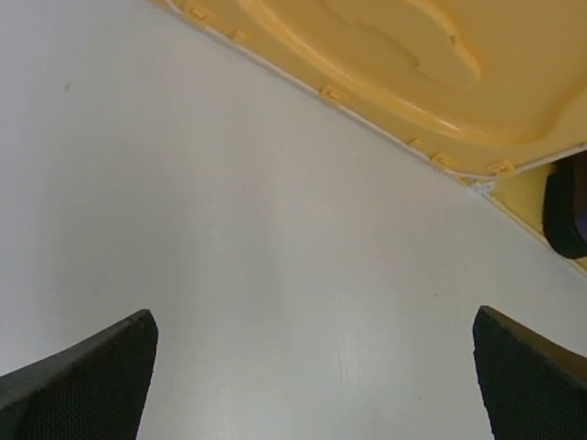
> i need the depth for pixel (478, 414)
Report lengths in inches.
Its depth is about 19.0 in.
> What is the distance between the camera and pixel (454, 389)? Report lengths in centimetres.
Its depth is about 47.5 cm.
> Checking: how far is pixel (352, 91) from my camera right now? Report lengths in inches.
The depth is 17.6 in.
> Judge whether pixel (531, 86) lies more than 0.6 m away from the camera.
nope
